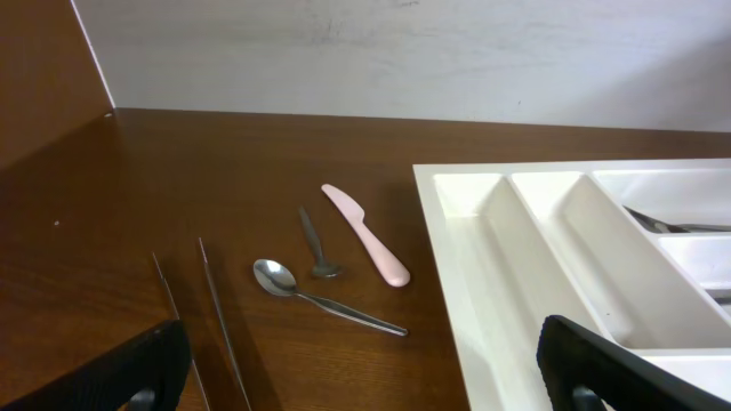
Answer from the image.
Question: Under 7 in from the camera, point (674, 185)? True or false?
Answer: False.

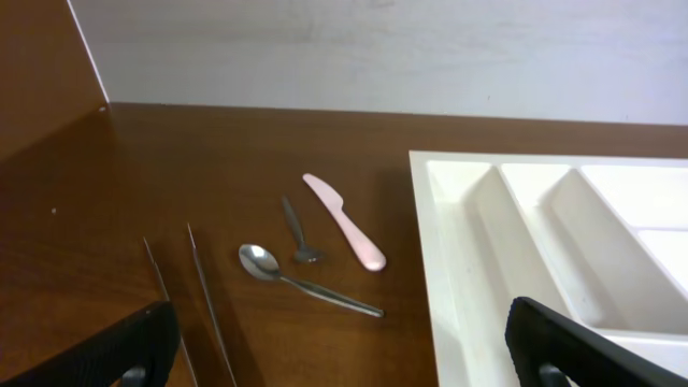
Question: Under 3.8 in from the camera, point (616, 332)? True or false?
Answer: False.

